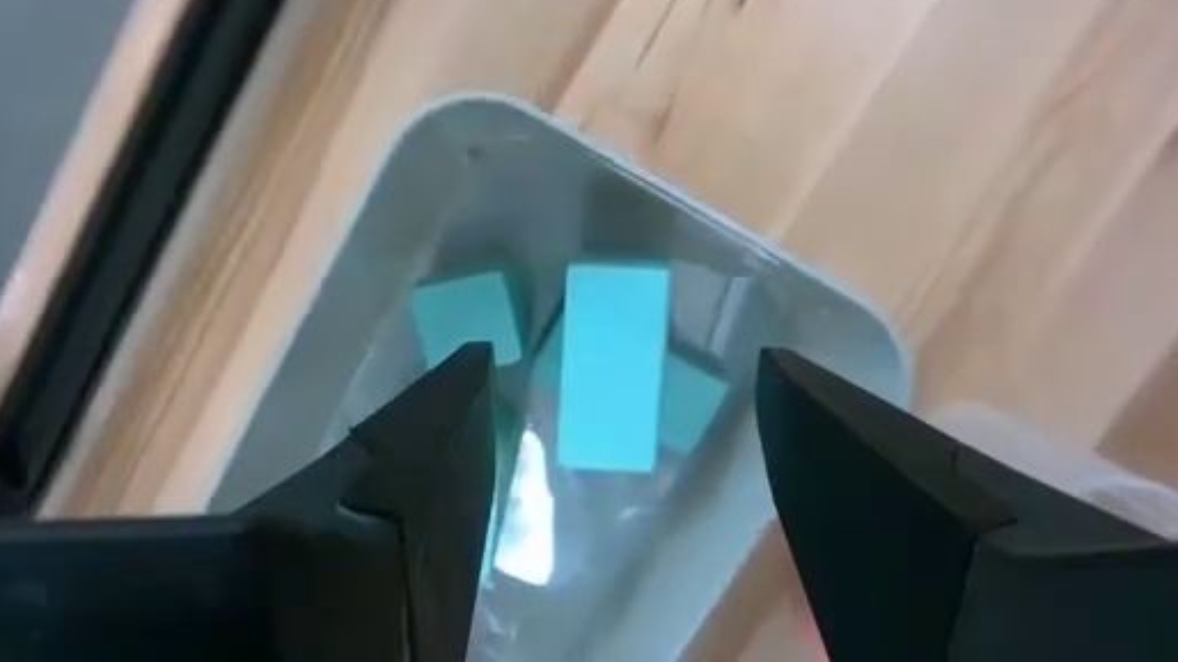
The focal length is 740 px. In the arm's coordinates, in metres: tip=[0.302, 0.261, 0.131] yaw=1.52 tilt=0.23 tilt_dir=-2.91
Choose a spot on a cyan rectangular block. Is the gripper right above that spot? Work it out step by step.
Cyan rectangular block: pixel (615, 308)
Going straight down, the gripper lands at: (644, 277)
Offset right in the picture ≈ -0.009 m
Offset up in the picture ≈ -0.008 m
Picture right, in the arm's axes = (cos(yaw), sin(yaw)) = (cos(1.52), sin(1.52)) = (0.051, 0.999)
Picture up, in the arm's axes = (-sin(yaw), cos(yaw)) = (-0.999, 0.051)
Move = offset right × picture right + offset up × picture up = -0.009 × (0.051, 0.999) + (-0.008) × (-0.999, 0.051) = (0.008, -0.009) m
New position = tip + move = (0.302, 0.261) + (0.008, -0.009) = (0.310, 0.252) m
Length of the move = √(0.008² + (-0.009)²) = 0.012 m
Lined up (within 0.02 m)? 0.012 < 0.02, so yes
